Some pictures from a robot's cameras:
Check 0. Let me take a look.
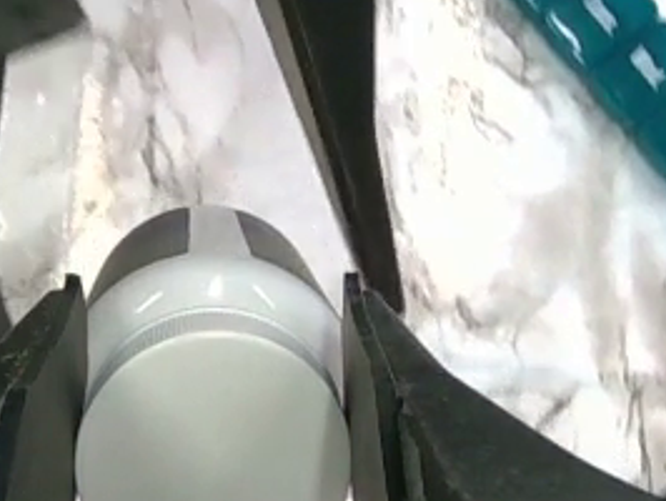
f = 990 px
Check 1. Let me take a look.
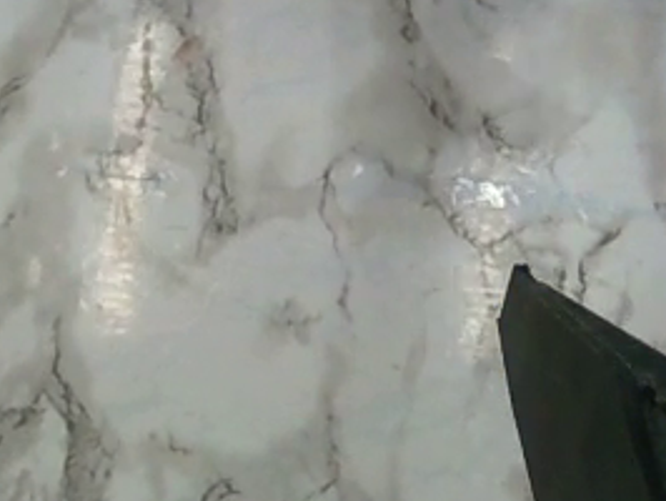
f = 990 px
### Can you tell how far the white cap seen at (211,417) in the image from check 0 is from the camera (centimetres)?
13.6

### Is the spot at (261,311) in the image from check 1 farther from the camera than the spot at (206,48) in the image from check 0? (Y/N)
N

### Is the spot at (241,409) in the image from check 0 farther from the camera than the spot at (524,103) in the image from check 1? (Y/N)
N

